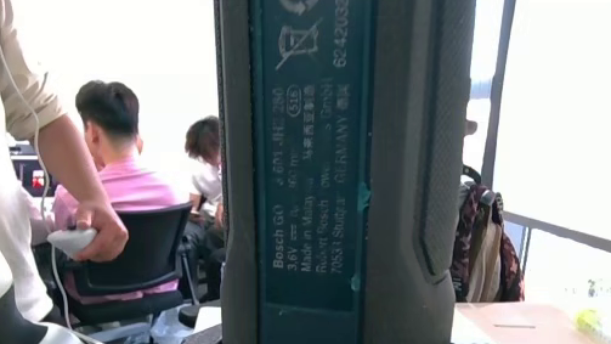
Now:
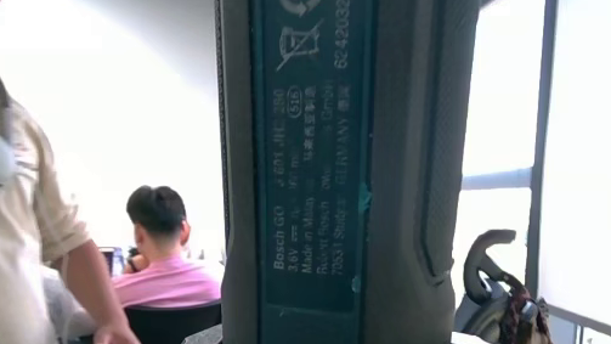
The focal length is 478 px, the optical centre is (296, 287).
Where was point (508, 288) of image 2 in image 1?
[468, 180]
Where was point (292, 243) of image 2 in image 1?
moved
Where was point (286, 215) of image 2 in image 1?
moved
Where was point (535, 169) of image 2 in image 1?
[495, 79]
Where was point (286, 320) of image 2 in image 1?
on the gripper
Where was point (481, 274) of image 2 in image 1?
hidden
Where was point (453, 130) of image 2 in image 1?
on the gripper
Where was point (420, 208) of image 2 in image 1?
on the gripper
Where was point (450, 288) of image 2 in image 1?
on the gripper
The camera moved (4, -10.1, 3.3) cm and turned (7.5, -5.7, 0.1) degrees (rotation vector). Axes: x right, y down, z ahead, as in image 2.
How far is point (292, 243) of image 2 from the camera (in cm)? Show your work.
Match in image 1: it moved, so can't triangulate
Depth by eye ~ 6.4 cm
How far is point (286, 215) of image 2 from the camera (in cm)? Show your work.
Match in image 1: it moved, so can't triangulate
Depth by eye ~ 6.3 cm
